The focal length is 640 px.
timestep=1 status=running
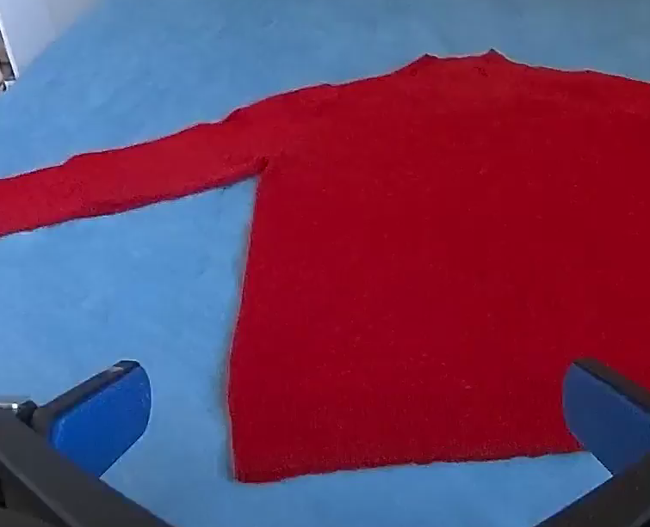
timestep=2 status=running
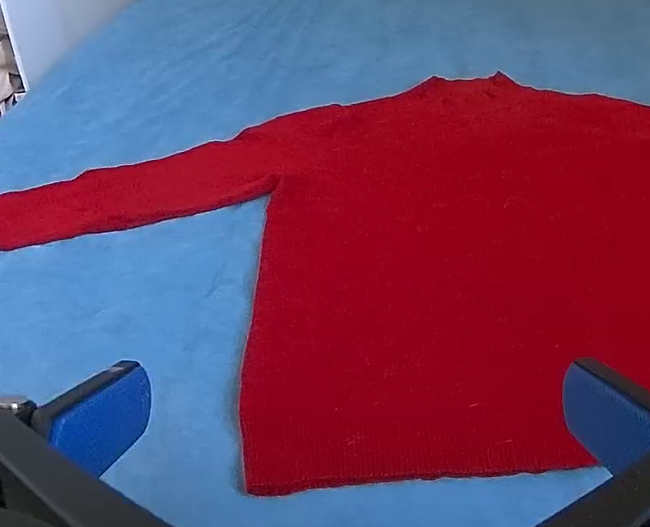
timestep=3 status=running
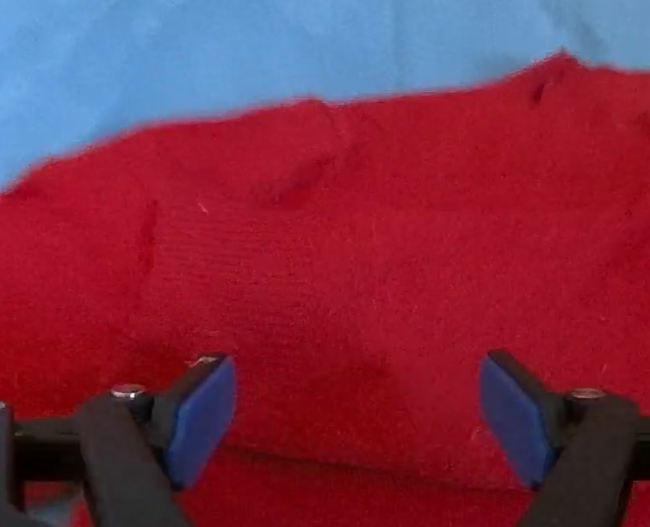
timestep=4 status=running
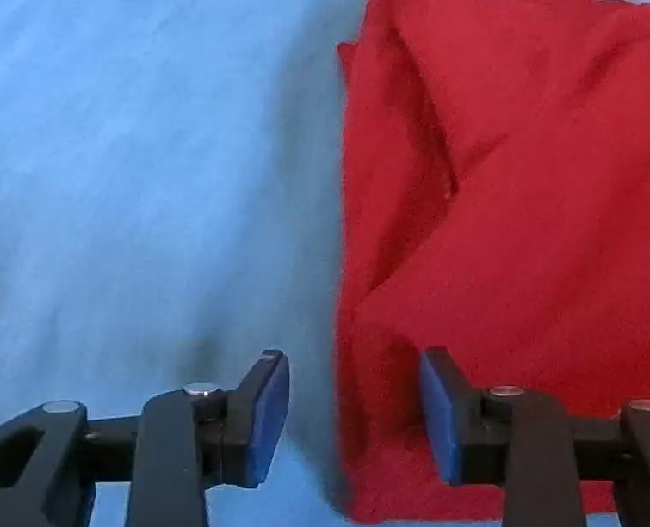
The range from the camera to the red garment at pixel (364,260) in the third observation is 20.3 centimetres.
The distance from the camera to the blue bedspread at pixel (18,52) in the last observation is 25.0 centimetres.
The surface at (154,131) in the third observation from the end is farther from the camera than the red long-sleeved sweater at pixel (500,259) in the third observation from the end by 27.9 centimetres.
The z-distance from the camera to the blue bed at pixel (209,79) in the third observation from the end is 90.1 centimetres.
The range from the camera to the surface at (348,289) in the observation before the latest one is 19.4 centimetres.
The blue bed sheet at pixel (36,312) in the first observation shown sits 51.0 centimetres from the camera.
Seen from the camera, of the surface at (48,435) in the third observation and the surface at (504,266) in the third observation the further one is the surface at (504,266) in the third observation.
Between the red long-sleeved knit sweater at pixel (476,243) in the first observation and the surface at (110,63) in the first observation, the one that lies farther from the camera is the surface at (110,63) in the first observation.
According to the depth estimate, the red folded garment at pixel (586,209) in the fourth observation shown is 19.0 centimetres from the camera.
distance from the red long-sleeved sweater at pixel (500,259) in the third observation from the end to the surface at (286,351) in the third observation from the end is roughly 18.7 centimetres
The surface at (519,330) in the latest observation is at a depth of 17.1 centimetres.
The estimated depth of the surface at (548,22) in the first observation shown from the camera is 85.5 centimetres.
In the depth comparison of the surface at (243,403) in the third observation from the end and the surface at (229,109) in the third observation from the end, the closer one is the surface at (243,403) in the third observation from the end.
